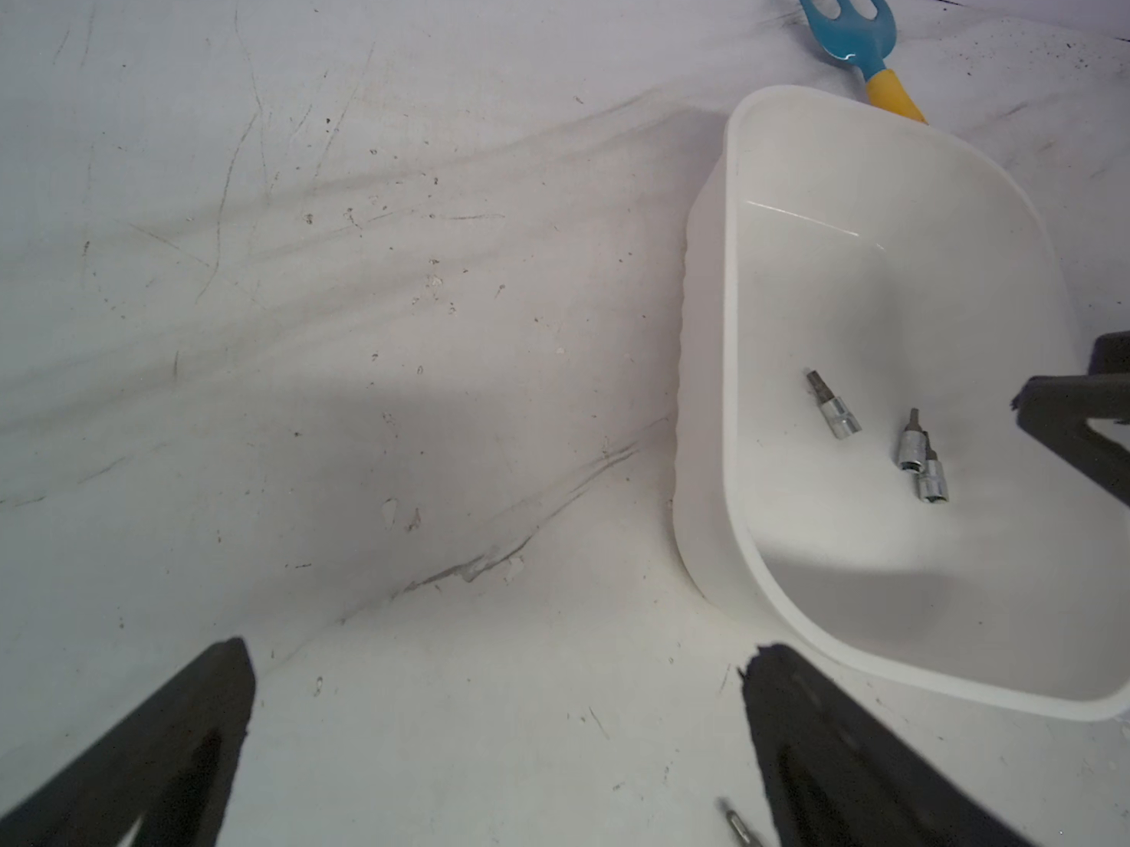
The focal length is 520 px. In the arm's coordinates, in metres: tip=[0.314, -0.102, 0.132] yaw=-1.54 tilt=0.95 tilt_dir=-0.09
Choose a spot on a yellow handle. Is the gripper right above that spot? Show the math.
Yellow handle: at (883, 88)
Spot straight below the gripper: (455, 665)
Offset right in the image ≈ 0.271 m
Offset up in the image ≈ 0.323 m
Image right, in the arm's axes = (cos(yaw), sin(yaw)) = (cos(-1.54), sin(-1.54)) = (0.031, -1.000)
Image up, in the arm's axes = (-sin(yaw), cos(yaw)) = (1.000, 0.031)
Move = offset right × image right + offset up × image up = 0.271 × (0.031, -1.000) + 0.323 × (1.000, 0.031) = (0.331, -0.261) m
Goal = tip + move = (0.314, -0.102) + (0.331, -0.261) = (0.645, -0.363) m
Distance to move = √(0.331² + (-0.261)²) = 0.422 m
Lined up (within 0.02 m)? 0.422 ≥ 0.02, so no
